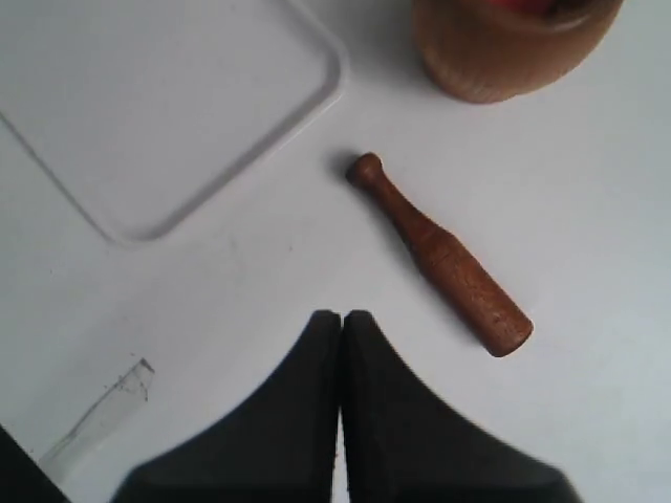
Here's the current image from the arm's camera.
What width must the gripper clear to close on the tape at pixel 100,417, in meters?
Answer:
roughly 0.020 meters
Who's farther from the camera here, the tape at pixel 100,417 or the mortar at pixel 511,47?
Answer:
The tape sits farther back.
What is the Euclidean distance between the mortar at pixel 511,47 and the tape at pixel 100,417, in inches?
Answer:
Straight line: 12.4 inches.
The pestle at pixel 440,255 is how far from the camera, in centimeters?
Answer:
29.6 centimeters or so.
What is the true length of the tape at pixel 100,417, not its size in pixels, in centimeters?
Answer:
Estimated 9.2 centimeters.
